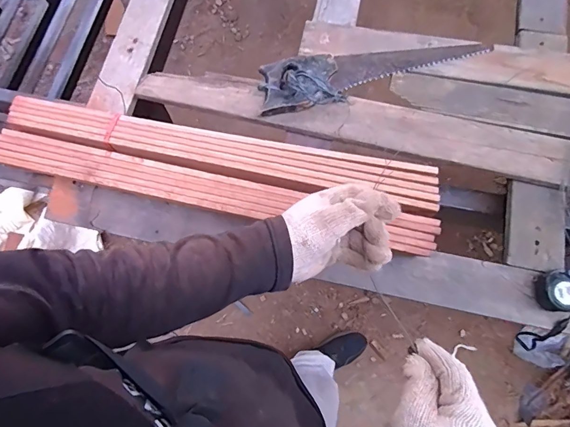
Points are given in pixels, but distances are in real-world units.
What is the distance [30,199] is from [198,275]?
1.22 meters

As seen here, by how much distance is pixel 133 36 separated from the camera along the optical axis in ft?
2.62

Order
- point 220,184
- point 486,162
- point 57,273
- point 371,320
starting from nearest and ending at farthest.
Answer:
point 57,273 → point 220,184 → point 486,162 → point 371,320

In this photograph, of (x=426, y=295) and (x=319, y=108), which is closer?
(x=426, y=295)

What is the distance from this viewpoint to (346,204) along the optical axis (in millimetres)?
399

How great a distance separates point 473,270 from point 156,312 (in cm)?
54.3

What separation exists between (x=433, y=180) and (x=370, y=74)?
0.25 meters

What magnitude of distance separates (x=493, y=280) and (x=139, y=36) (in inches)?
33.24

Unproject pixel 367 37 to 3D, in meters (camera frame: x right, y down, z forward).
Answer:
(0.165, -0.354, 0.770)

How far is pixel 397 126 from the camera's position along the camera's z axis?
0.71 metres

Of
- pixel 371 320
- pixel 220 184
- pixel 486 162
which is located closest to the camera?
pixel 220 184

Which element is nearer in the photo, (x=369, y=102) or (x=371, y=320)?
(x=369, y=102)

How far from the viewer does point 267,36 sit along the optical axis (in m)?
1.80

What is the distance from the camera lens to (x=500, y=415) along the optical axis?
125.7cm

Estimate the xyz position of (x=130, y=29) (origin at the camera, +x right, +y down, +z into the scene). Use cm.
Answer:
(-33.7, -39.9, 80.7)

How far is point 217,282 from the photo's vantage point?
0.36 metres

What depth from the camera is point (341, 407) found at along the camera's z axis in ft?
4.14

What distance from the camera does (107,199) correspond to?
2.226 feet

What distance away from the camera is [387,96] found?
724mm

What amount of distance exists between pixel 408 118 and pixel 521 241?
11.53 inches

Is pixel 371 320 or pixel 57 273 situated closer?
pixel 57 273

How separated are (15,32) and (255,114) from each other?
1.63 m

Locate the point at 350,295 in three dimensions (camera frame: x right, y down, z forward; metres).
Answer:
(0.237, 0.297, 1.358)
